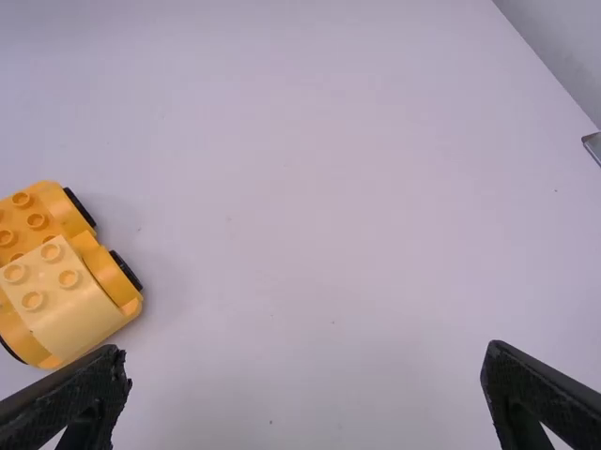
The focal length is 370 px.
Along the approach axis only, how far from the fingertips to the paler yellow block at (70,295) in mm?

66 mm in the pointing direction.

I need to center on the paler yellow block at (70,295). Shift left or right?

Hmm, left.

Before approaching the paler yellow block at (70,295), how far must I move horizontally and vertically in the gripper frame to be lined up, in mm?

It's 106 mm to the left and 27 mm down.

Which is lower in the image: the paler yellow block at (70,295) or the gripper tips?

In the image, the gripper tips appear lower than the paler yellow block at (70,295).

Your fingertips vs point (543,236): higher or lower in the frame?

In the frame, the fingertips appear lower than point (543,236).

